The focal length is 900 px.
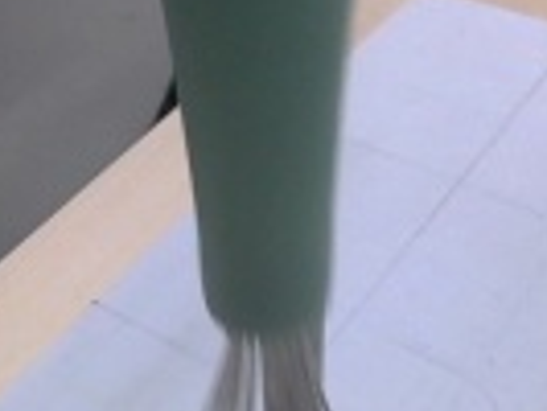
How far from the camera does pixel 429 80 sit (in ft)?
2.154

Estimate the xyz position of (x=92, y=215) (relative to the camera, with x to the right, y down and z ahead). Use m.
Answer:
(-0.119, 0.007, 0.580)

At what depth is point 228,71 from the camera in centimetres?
18.5

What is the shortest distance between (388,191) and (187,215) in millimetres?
127

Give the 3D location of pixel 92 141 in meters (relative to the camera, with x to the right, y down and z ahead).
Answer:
(-0.326, -0.113, 1.597)

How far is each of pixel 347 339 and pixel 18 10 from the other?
1.616m

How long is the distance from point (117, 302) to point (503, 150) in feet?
0.882

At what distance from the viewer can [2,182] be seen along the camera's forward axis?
1523 millimetres

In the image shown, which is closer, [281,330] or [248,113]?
[248,113]

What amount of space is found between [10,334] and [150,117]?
116.6 cm

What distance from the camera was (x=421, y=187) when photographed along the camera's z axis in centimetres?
57.4

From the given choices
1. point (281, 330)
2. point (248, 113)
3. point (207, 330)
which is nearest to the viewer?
point (248, 113)

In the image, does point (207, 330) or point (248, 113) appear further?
point (207, 330)

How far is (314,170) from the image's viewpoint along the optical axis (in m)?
0.209

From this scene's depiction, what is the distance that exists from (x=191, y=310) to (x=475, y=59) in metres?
0.300

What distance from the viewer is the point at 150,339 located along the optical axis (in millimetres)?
488

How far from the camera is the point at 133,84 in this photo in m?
1.713

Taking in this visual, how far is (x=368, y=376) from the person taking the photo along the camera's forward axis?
469 millimetres

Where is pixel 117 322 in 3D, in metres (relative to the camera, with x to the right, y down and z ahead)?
(-0.089, 0.066, 0.497)

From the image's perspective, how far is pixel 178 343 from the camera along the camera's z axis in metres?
0.485

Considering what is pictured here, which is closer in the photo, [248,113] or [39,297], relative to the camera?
[248,113]

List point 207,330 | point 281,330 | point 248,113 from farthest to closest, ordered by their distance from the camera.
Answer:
point 207,330 → point 281,330 → point 248,113

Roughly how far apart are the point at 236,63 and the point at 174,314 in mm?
335
